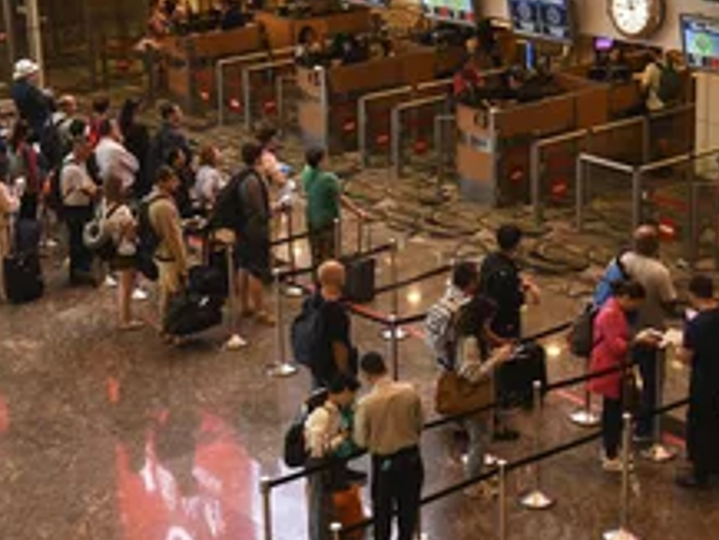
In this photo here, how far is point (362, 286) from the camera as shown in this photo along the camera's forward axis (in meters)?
14.0

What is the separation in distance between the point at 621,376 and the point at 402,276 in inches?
198

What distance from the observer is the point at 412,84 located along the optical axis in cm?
2013

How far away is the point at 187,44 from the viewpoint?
21.9m

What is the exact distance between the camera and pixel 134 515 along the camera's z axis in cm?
1037

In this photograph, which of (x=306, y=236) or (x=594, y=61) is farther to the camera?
(x=594, y=61)

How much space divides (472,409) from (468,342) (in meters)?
0.45

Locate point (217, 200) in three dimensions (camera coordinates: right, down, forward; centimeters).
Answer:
(-121, -59, 1356)

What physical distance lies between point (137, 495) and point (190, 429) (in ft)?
3.72

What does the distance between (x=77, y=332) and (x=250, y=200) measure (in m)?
1.90

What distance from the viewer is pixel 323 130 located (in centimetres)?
1967

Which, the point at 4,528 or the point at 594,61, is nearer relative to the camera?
the point at 4,528

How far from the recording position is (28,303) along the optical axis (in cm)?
1464

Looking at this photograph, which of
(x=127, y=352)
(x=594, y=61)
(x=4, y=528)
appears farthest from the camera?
(x=594, y=61)

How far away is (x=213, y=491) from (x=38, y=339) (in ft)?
11.9

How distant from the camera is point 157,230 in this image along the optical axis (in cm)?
1325

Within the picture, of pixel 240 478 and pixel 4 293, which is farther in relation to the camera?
pixel 4 293

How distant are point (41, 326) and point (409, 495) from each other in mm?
5769

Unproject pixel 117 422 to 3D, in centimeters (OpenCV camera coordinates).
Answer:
(-179, 113, 1187)

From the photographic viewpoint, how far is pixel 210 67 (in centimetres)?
2185

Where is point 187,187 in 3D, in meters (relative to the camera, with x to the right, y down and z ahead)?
(-1.55, -0.75, 14.40)

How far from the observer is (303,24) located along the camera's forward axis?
22.3 metres

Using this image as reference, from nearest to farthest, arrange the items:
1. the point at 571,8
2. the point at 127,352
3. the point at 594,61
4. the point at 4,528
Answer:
the point at 4,528
the point at 127,352
the point at 571,8
the point at 594,61
